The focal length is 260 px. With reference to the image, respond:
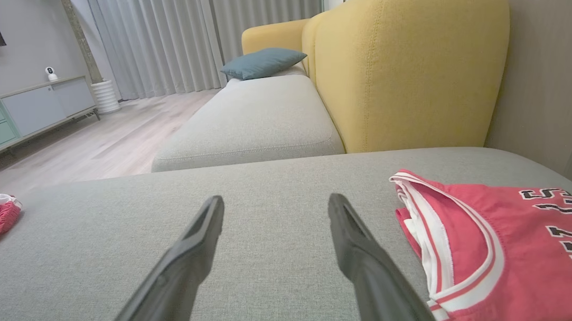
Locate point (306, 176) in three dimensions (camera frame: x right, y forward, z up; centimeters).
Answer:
(3.3, 43.6, -2.7)

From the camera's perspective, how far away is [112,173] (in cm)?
148.9

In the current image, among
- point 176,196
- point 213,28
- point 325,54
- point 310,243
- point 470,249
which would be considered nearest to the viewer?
point 470,249

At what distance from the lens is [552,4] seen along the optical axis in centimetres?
46.3

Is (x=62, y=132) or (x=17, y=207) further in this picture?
(x=62, y=132)

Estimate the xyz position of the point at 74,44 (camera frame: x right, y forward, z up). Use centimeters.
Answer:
(-249.8, 298.2, 138.5)

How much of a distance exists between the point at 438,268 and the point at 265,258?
6.51 inches

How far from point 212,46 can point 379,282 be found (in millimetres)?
3965

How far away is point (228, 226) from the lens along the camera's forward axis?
332 millimetres

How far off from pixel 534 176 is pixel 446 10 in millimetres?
332

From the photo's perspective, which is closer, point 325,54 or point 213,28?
point 325,54

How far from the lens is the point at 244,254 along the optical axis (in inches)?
11.25

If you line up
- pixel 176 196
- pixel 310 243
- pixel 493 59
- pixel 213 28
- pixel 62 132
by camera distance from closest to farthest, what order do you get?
pixel 310 243
pixel 176 196
pixel 493 59
pixel 62 132
pixel 213 28

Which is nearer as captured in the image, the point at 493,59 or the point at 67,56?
the point at 493,59

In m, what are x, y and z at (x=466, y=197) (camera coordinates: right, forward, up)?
(0.196, 0.288, -0.041)

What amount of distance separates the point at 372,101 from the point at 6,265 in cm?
69.6

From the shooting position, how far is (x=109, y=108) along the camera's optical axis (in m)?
3.08

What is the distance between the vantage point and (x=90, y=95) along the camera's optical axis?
2742 mm

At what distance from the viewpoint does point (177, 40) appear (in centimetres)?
353.6

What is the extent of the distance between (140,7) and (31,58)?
1481 mm

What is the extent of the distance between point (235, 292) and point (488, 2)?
2.155ft

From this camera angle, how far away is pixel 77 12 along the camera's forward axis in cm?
301.0

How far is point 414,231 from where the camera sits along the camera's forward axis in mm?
269
